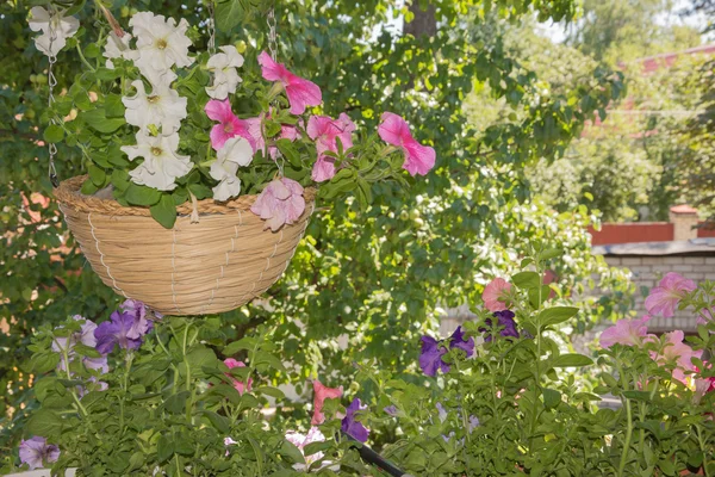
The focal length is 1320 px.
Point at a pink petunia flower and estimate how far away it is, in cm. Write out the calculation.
Location: (329, 142)
Endpoints: (318, 181), (341, 113)
Span in pixels = sqrt((341 - 318)^2 + (181 - 113)^2) = 72 px
Real span: about 8.3 cm
Distance = focal length * real span / span in pixels = 1320 * 8.3 / 72 = 152.2 cm
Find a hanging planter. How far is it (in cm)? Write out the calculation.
Location: (181, 251)
Endpoints: (74, 236), (286, 262)
Span in pixels = sqrt((286 - 74)^2 + (262 - 236)^2) = 214 px
Real span: about 23.7 cm
Distance = focal length * real span / span in pixels = 1320 * 23.7 / 214 = 146.2 cm
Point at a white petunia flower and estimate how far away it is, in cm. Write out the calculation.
Location: (157, 160)
Endpoints: (123, 146), (181, 175)
Span in pixels = sqrt((181 - 123)^2 + (175 - 146)^2) = 65 px
Real span: about 7.0 cm
Distance = focal length * real span / span in pixels = 1320 * 7.0 / 65 = 142.2 cm
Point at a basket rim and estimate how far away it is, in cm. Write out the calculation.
Location: (117, 209)
Endpoints: (55, 197), (310, 202)
Span in pixels = sqrt((310 - 55)^2 + (202 - 197)^2) = 255 px
Real span: about 27.9 cm
Distance = focal length * real span / span in pixels = 1320 * 27.9 / 255 = 144.4 cm
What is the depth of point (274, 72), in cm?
146.7
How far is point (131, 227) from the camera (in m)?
1.44
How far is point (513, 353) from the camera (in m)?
1.41
